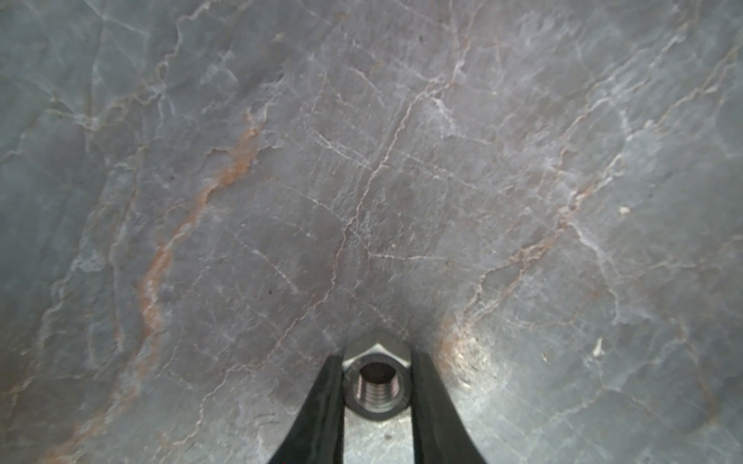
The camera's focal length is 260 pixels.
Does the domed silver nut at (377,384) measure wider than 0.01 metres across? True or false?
True
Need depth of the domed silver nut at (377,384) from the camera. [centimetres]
I'd say 9.2 centimetres.
